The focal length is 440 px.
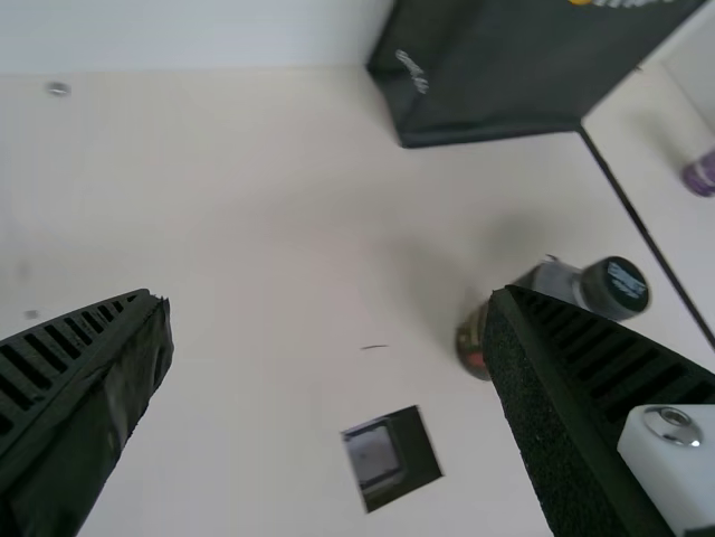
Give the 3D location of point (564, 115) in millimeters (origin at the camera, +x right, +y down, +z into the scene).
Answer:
(273, -192, 569)

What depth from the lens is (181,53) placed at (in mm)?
418

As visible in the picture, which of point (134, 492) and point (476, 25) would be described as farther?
point (476, 25)

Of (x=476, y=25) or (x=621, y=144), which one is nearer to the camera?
(x=476, y=25)

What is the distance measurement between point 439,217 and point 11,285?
373mm

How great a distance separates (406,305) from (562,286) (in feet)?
0.47

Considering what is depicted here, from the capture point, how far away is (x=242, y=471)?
0.31 meters

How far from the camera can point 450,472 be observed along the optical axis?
0.35m

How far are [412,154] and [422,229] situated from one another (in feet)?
0.31

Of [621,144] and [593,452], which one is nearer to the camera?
[593,452]

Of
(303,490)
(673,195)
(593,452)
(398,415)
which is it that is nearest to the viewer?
(593,452)

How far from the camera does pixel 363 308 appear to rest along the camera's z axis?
0.39 metres

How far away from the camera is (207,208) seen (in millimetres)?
382

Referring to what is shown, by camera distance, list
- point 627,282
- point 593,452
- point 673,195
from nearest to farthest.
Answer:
point 593,452, point 627,282, point 673,195

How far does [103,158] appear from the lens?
1.216 ft

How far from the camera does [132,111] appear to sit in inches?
15.63

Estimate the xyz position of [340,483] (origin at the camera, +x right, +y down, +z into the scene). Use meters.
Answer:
(-0.013, 0.167, 0.326)

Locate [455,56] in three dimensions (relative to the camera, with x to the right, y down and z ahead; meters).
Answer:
(0.090, -0.189, 0.401)

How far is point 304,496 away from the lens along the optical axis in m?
0.32

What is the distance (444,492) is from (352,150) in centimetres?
33.1

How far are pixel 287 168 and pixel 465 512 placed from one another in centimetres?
33.9

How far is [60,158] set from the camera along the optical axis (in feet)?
1.18

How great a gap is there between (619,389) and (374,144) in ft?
1.39
